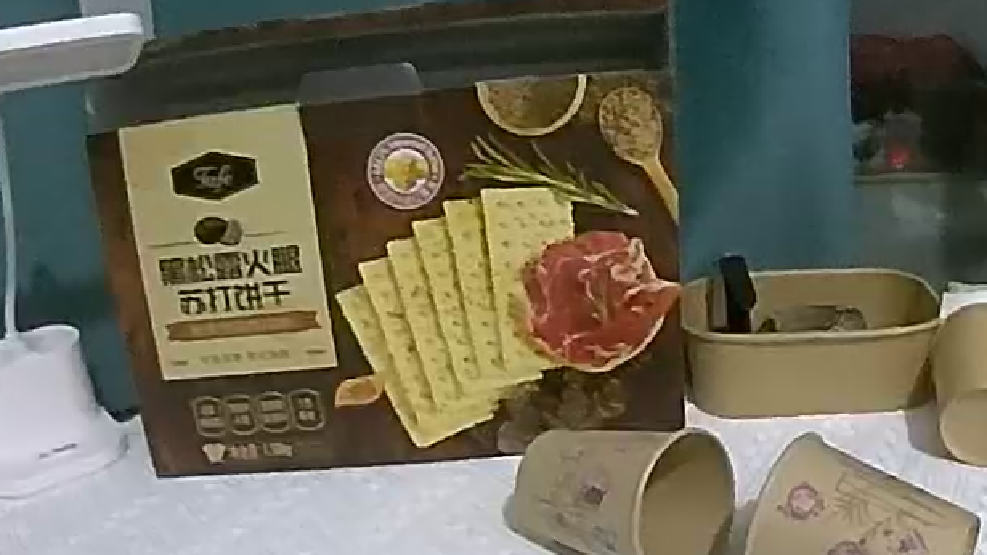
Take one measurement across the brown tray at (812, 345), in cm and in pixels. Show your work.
Physical size: about 14.8 cm
Edge pixels: (690, 347), (932, 338)
Apparent size = sqrt((932 - 690)^2 + (347 - 338)^2) = 242 px
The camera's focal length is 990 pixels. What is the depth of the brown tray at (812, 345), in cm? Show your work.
Depth = focal length * physical size / apparent size = 990 * 14.8 / 242 = 60.5 cm
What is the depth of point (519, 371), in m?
0.554
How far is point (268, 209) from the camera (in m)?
0.504
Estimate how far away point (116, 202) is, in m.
0.495
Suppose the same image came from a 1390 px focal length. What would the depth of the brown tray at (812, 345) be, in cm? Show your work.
Depth = focal length * physical size / apparent size = 1390 * 14.8 / 242 = 85.0 cm
